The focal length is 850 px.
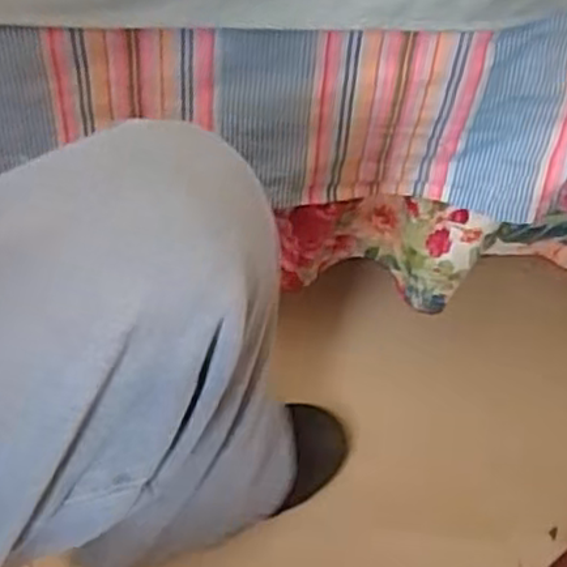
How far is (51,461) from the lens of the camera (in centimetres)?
33.7

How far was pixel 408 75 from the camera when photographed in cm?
57.1

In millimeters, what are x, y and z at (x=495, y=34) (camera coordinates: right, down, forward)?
(139, -164, 551)

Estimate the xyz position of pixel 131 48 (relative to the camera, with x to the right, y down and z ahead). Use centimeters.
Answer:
(-10.2, -15.7, 55.4)

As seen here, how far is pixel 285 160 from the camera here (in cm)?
61.8

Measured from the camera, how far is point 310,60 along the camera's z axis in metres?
0.558

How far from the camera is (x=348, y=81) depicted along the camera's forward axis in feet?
1.883

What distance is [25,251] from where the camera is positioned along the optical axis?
321 millimetres

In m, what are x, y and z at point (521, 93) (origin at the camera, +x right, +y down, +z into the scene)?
(0.172, -0.138, 0.607)

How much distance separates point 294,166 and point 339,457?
1.016 ft

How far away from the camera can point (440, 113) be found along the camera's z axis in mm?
603

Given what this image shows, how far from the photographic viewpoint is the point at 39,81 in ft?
1.868

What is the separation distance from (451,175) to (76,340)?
0.409 m

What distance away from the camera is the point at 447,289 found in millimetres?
742
